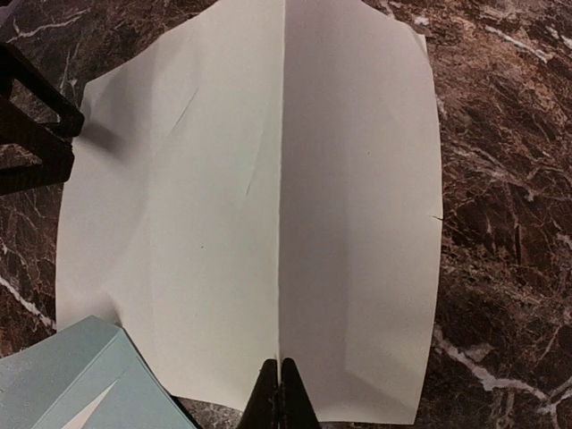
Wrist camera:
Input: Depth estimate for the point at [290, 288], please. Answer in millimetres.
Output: Approximately 121 millimetres.
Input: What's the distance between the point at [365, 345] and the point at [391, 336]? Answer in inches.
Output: Approximately 0.4 inches.
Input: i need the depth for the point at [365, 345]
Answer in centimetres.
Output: Approximately 11.2 centimetres.
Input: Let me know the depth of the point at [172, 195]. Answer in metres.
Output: Approximately 0.141 metres.
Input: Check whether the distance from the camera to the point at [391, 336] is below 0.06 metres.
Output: No.
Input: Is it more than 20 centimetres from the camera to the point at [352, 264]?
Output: No.
